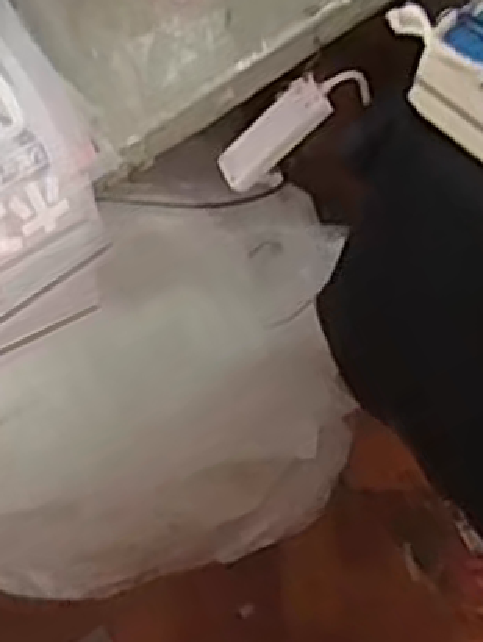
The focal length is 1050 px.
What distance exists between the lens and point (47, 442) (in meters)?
1.036

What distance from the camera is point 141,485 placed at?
0.868 meters

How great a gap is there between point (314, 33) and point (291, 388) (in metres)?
0.306

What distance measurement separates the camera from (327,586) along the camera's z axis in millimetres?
1446

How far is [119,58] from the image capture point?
2.866 feet

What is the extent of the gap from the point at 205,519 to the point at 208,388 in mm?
194

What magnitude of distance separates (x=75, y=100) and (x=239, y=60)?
0.141 meters

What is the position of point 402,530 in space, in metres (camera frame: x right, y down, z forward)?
(0.216, 0.282, 1.490)

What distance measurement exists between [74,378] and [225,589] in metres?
0.503

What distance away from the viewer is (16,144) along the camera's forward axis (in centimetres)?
74.2

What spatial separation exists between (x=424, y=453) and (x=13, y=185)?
446mm

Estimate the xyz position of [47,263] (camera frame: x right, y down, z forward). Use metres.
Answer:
(-0.148, -0.044, 0.792)

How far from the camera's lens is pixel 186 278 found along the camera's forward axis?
1121 millimetres

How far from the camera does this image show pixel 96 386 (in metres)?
1.043

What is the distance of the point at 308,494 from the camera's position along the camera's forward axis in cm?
147.2

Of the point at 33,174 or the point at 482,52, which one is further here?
the point at 33,174

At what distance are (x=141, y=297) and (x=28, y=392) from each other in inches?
5.99

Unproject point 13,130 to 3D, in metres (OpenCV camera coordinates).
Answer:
(-0.165, -0.137, 0.740)

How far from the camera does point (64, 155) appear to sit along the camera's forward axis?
0.761 meters
